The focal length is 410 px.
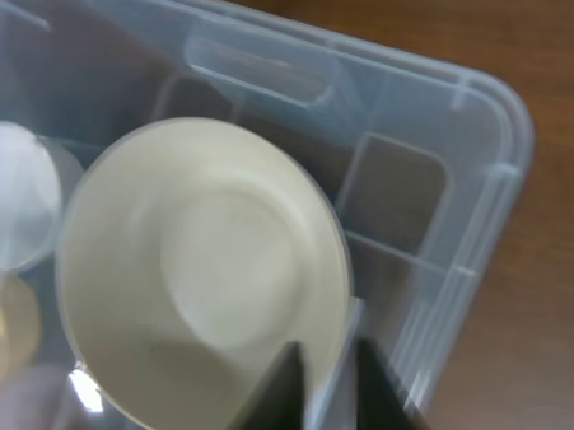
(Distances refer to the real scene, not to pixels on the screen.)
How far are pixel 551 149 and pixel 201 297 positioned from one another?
27.0cm

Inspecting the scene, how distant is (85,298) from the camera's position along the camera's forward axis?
287mm

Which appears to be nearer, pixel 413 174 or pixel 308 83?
pixel 308 83

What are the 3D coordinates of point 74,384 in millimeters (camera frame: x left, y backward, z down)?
(192, -390, 154)

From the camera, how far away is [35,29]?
40.6cm

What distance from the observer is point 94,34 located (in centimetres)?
38.3

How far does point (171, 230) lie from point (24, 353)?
7.97 inches

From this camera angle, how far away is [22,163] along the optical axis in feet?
1.254

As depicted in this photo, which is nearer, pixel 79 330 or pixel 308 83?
pixel 308 83

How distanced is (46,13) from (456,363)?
46.9 cm

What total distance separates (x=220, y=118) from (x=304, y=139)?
0.074 metres

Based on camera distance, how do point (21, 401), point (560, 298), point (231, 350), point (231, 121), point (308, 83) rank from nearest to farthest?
point (308, 83) → point (560, 298) → point (231, 350) → point (231, 121) → point (21, 401)

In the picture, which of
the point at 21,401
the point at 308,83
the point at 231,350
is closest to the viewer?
the point at 308,83

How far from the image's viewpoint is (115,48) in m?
0.376

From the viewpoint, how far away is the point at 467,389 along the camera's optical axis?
282 mm

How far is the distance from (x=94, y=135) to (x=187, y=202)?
0.142 metres

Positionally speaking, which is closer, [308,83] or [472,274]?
[308,83]

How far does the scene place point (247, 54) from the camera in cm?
21.3

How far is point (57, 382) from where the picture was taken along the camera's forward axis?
15.60 inches

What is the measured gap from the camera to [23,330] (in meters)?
0.385

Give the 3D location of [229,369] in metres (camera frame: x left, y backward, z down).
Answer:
(0.041, -0.304, 0.112)

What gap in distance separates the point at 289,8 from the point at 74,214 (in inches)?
8.62

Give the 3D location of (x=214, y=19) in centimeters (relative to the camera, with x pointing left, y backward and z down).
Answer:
(3.4, -19.5, -9.1)
